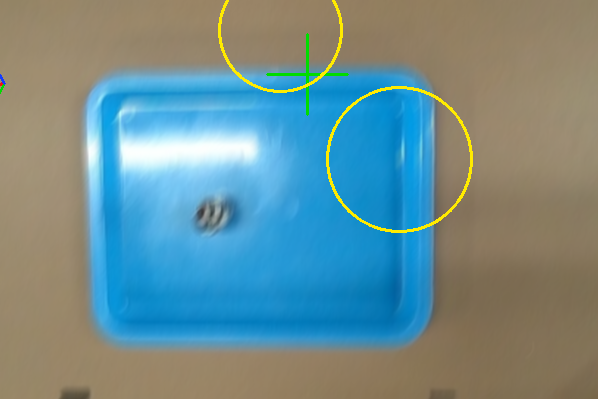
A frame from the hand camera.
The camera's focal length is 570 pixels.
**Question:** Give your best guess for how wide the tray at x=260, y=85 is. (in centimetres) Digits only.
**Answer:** 33.6

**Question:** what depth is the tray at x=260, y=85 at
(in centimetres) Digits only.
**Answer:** 54.7

